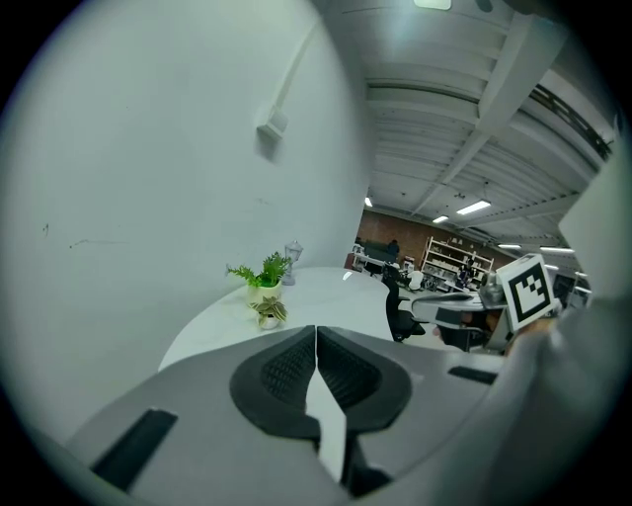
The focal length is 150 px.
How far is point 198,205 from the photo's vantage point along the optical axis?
1.054 ft

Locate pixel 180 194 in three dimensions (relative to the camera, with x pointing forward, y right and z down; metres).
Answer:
(0.271, -0.319, -0.142)

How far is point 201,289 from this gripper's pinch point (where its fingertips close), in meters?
0.45

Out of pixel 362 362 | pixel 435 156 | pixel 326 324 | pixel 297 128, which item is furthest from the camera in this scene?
pixel 435 156

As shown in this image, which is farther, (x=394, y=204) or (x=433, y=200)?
(x=394, y=204)

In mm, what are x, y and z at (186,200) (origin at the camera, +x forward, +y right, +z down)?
(288, -313, -131)

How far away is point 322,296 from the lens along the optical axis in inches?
24.07

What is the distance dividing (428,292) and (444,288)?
71.5 cm

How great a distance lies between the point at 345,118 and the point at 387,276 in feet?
5.22

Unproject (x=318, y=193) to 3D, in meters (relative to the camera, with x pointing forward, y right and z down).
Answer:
(0.847, 0.025, -0.358)

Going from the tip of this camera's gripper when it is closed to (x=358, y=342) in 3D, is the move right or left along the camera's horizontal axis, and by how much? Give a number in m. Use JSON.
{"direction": "right", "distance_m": 0.018}

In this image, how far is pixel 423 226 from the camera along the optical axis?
4353 millimetres

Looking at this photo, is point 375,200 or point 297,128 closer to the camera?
point 297,128

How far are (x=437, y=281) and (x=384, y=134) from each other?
16.714 feet

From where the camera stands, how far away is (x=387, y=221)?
15.569ft

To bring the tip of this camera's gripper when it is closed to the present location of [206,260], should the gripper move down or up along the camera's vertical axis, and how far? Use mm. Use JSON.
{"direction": "up", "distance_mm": 33}

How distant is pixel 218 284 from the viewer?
438 millimetres

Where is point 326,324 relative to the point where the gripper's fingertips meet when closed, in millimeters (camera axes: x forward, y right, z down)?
(326, 29, 167)

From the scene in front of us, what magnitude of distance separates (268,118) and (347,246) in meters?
1.65

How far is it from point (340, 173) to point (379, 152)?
2080 mm

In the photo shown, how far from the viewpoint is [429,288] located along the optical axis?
14.825 ft

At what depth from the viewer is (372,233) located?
485.7 cm

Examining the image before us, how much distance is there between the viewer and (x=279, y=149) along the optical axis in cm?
49.4

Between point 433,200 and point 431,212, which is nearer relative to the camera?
point 433,200

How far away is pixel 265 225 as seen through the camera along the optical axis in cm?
55.9

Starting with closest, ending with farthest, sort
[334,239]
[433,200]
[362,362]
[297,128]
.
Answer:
[362,362]
[297,128]
[334,239]
[433,200]

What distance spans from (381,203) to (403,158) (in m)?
2.59
